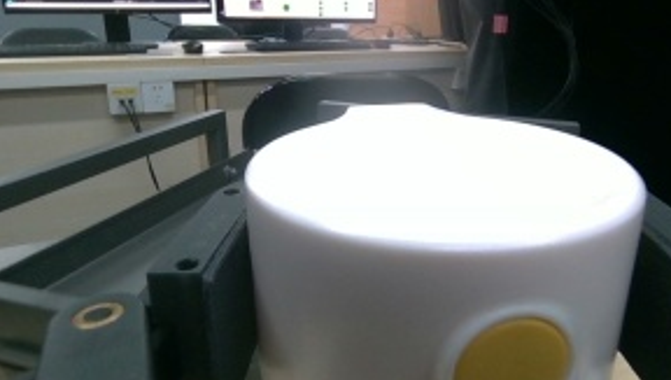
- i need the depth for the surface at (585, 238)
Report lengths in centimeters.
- That's 5.9 centimeters.
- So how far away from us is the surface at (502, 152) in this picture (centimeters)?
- The depth is 8.2 centimeters.
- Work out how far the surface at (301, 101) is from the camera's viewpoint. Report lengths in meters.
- Somewhere near 1.021 meters.
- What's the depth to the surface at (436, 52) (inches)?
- 72.6 inches or so.
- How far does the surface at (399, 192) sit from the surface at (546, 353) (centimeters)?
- Roughly 2.8 centimeters in a straight line.
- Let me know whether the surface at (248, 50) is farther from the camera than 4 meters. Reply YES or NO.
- NO
